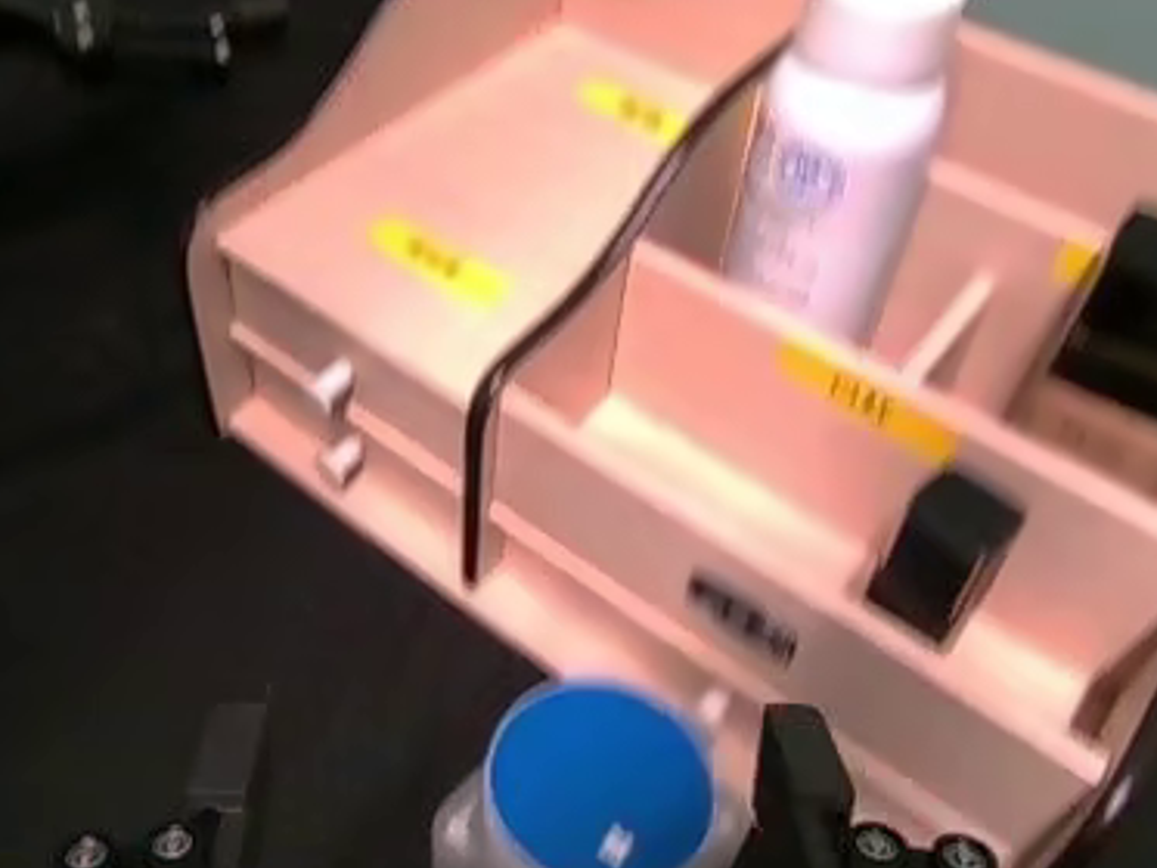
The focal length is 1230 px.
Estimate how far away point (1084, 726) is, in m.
0.301
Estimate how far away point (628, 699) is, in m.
0.294
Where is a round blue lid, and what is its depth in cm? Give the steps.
Location: (600, 782)
Opposite edges: (488, 785), (711, 785)
Apparent span = 711 − 488 = 223 px
Real span ≈ 5.1 cm
Depth = focal length × real span / apparent span = 1230 × 5.1 / 223 = 28.1 cm
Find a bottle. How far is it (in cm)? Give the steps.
Location: (848, 125)
Opposite edges: (764, 100), (935, 145)
Apparent span = √((935 − 764)² + (145 − 100)²) = 177 px
Real span ≈ 4.2 cm
Depth = focal length × real span / apparent span = 1230 × 4.2 / 177 = 29.2 cm
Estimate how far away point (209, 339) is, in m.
0.390
